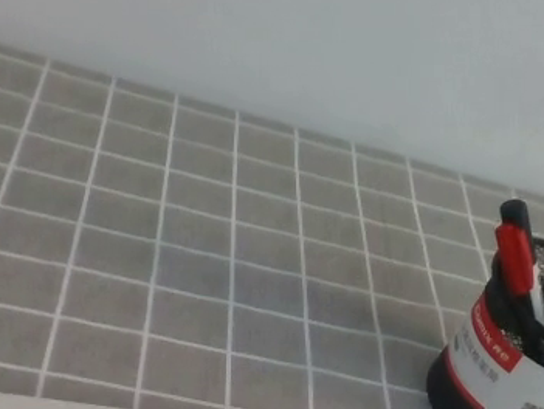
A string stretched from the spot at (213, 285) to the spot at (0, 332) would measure 132 mm.
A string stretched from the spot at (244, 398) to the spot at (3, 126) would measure 258 mm.
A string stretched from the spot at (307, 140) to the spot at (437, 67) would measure 117 mm.
